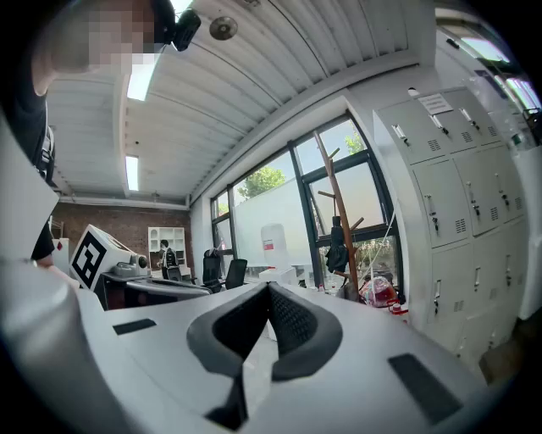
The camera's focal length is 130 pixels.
- What's the distance to the spot at pixel (246, 214) from the camera position?
- Approximately 239 cm.
- Between the spot at pixel (260, 253) and the spot at pixel (232, 123), which is further from where the shot was taken?
- The spot at pixel (260, 253).
- Assess if the spot at pixel (289, 159) is at a larger distance from the camera than the spot at pixel (379, 137).
- Yes.
- Tell me if the spot at pixel (346, 242) is farther away than the spot at pixel (239, 230).
- No.
- Estimate the distance that separates the spot at pixel (232, 123) and the spot at pixel (246, 214).
- Approximately 155 cm.
- Using depth, how far is the spot at pixel (289, 159) from the spot at pixel (239, 230)?
- Approximately 161 cm.
